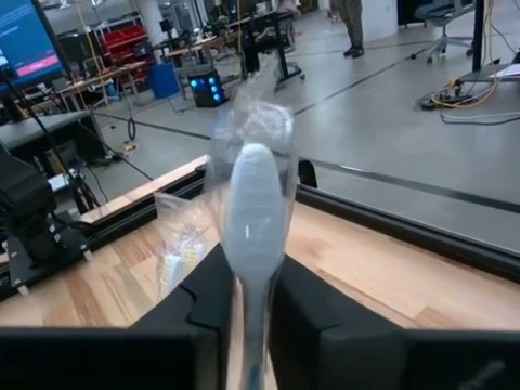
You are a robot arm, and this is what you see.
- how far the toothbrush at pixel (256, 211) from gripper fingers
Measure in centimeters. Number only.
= 3.5
